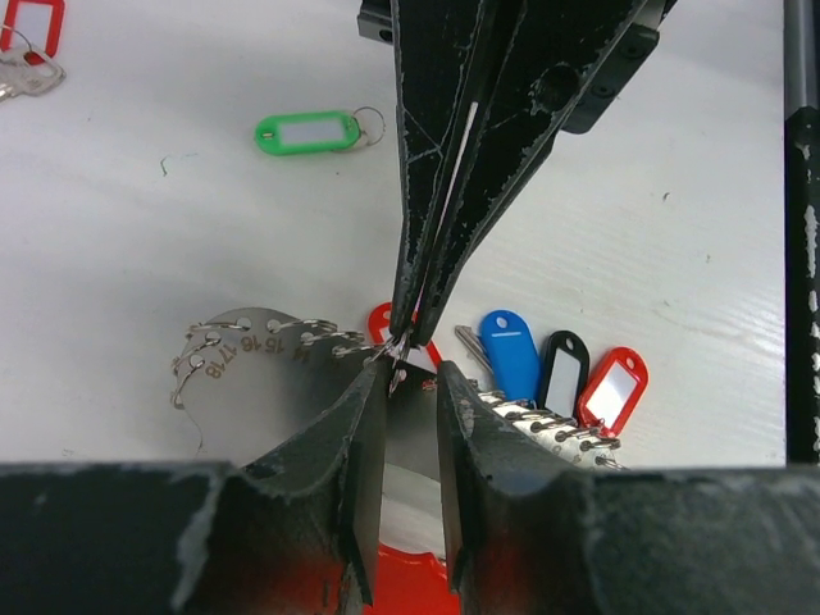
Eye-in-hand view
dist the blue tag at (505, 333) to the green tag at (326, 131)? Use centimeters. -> 12.7 centimeters
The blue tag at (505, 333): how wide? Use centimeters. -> 2.1 centimeters
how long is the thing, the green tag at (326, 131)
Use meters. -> 0.048 meters
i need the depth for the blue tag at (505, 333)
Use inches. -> 8.5 inches
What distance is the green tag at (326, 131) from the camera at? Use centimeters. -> 23.7 centimeters
